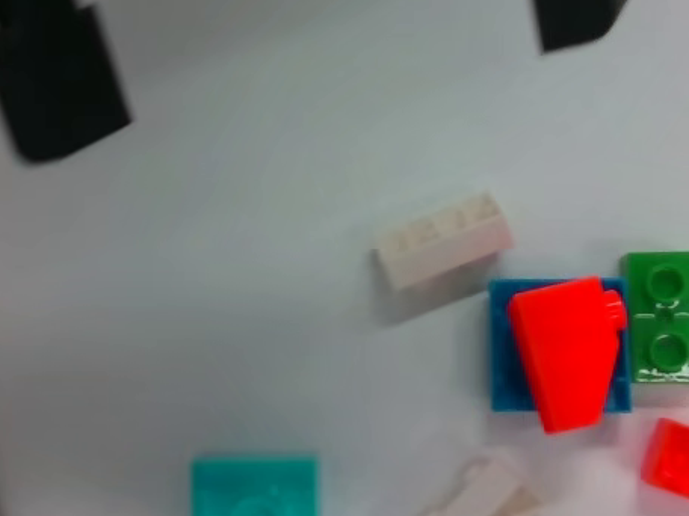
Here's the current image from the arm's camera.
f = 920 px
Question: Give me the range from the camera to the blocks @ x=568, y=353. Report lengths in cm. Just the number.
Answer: 20.8

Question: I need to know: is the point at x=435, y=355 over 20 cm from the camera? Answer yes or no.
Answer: Yes.

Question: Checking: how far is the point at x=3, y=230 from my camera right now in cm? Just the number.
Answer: 25.3

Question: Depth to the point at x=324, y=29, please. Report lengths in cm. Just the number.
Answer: 24.9

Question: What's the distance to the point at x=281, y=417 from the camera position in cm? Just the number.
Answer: 23.9

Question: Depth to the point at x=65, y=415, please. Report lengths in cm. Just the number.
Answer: 24.5

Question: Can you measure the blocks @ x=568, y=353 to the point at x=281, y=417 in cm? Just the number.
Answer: 7.5

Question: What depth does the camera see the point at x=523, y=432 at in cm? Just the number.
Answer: 23.3

